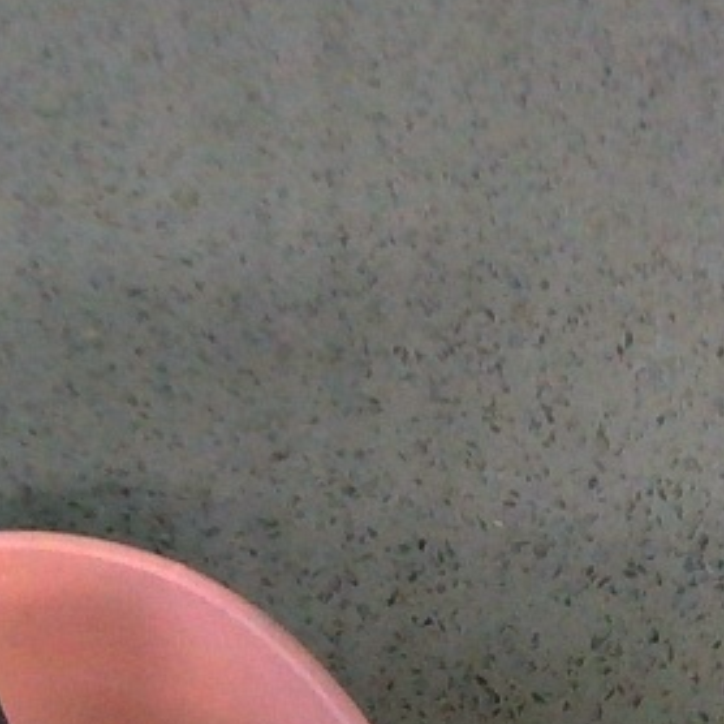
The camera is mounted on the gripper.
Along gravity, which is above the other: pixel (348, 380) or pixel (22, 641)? It's pixel (22, 641).
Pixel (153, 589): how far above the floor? It's 5.7cm up.
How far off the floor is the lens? The camera is at 20.9cm.
